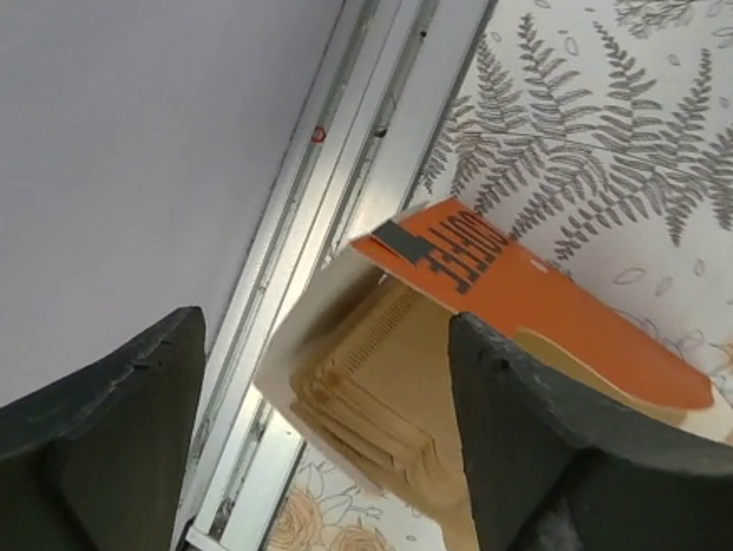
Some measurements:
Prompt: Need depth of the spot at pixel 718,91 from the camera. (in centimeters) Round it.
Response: 26 centimeters

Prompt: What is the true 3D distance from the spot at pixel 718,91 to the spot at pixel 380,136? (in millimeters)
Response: 145 millimeters

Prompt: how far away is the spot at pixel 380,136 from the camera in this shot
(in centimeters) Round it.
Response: 32 centimeters

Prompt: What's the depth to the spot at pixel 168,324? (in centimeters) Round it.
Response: 13 centimeters

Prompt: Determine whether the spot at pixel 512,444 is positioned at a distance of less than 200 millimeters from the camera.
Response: Yes

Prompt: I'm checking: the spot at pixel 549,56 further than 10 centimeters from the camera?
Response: Yes

